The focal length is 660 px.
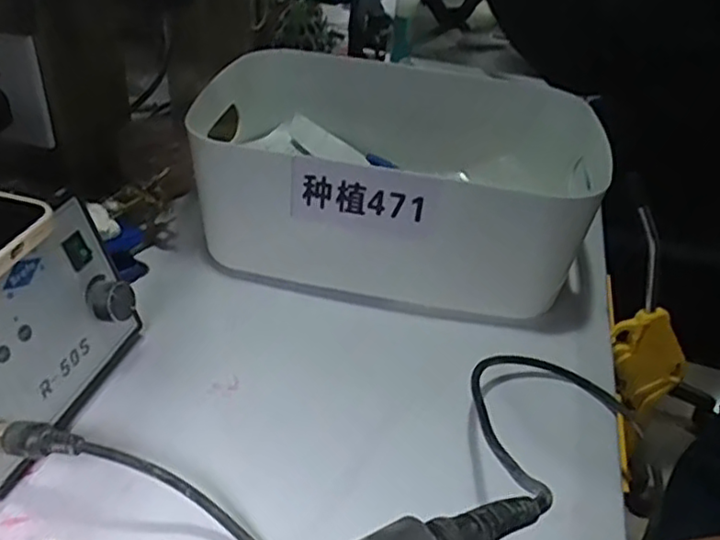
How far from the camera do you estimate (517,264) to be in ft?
1.532

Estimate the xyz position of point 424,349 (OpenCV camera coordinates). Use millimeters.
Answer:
(46, 56, 464)

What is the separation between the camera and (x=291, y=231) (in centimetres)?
47.0

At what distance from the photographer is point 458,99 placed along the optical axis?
0.592 m

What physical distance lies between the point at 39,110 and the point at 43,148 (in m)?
0.029

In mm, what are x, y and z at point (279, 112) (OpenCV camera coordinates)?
(-73, -143, 598)

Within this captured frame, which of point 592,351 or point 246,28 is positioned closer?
point 592,351

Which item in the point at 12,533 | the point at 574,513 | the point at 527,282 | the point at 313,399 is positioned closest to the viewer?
the point at 12,533

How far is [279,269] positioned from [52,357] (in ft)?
0.574

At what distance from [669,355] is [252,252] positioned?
1.076 ft

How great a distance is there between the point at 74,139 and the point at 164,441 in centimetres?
27.1

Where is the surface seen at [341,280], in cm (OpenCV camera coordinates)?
(-1.4, 0.8, 48.7)

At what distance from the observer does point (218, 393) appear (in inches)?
16.45

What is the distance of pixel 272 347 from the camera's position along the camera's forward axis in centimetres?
44.6

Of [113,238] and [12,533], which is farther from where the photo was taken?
[113,238]

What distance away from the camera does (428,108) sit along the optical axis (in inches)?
24.66

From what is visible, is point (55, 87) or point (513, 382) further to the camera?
point (55, 87)

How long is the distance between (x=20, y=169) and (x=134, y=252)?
106 mm

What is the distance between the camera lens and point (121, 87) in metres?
0.567

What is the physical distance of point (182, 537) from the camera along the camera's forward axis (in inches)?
13.34

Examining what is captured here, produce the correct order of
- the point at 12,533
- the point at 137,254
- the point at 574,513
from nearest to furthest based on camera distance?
the point at 12,533 < the point at 574,513 < the point at 137,254

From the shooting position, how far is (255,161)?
446 mm

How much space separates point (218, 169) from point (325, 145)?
0.168m
